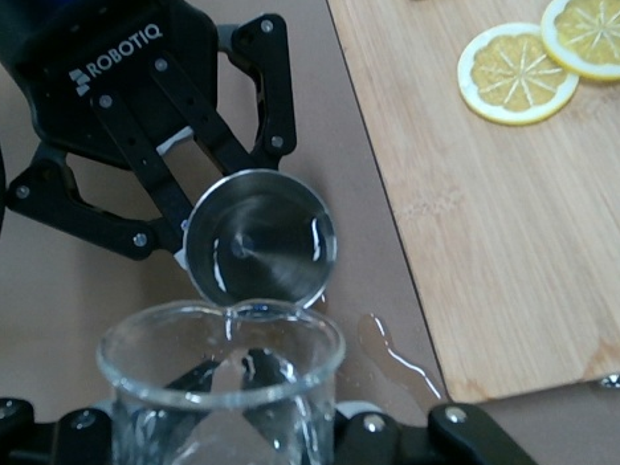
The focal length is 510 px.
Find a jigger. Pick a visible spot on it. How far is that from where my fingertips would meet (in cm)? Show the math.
Where the fingertips would meet: at (245, 377), depth ≈ 16.4 cm
Jigger: at (258, 241), depth ≈ 17.3 cm
Ahead = object depth - fingertip depth = 17.3 - 16.4 = 0.9 cm
Right of the fingertips ≈ 0.4 cm
Down from the fingertips ≈ -4.3 cm
Straight-line distance = sqrt(ahead^2 + right^2 + down^2) = sqrt(0.9^2 + 0.4^2 + (-4.3)^2) = 4.4 cm
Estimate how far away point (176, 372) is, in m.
0.144
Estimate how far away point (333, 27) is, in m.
0.341
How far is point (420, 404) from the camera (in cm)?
24.5
